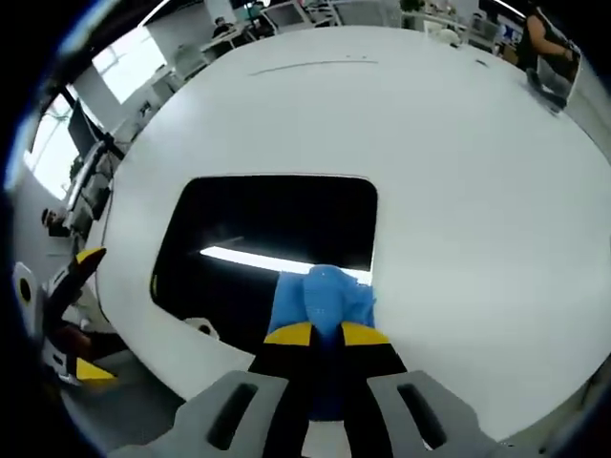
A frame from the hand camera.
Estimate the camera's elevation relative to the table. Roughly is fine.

144 millimeters

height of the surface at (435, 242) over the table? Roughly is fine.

0 millimeters

